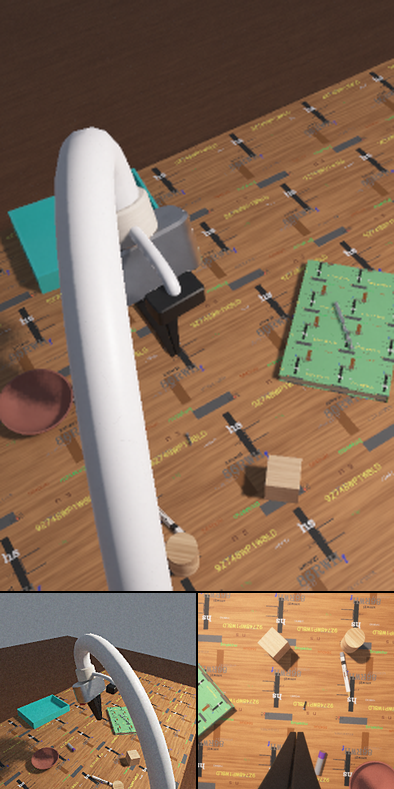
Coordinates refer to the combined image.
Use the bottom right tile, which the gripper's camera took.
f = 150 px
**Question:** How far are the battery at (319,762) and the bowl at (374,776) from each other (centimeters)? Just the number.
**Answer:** 12.7

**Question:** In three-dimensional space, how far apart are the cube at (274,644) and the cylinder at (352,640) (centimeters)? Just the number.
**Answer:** 15.2

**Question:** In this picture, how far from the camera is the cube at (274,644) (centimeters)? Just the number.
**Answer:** 30.6

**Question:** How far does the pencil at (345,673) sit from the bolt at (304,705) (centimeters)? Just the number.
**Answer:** 11.2

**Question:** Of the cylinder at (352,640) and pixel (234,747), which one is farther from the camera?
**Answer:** pixel (234,747)

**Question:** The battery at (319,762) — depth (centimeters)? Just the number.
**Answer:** 32.8

